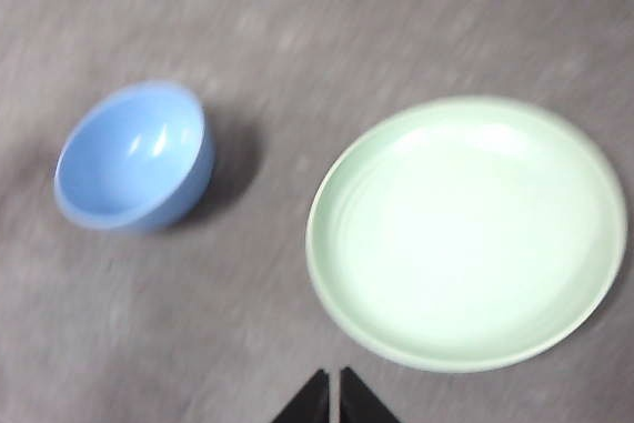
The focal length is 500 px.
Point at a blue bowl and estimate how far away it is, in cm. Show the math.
Position in the image: (136, 155)
Opposite edges: (61, 153), (213, 159)
Size in pixels = sqrt((213 - 61)^2 + (159 - 153)^2) = 152 px
Real size ≈ 13.1 cm
Depth = focal length * real size / size in pixels = 500 * 13.1 / 152 = 43.1 cm
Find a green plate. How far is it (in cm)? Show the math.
Position in the image: (468, 232)
Opposite edges: (305, 234), (626, 234)
Size in pixels = 626 - 305 = 321 px
Real size ≈ 20.3 cm
Depth = focal length * real size / size in pixels = 500 * 20.3 / 321 = 31.6 cm
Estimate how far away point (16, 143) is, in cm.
53.3
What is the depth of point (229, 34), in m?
0.508
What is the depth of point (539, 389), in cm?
29.9
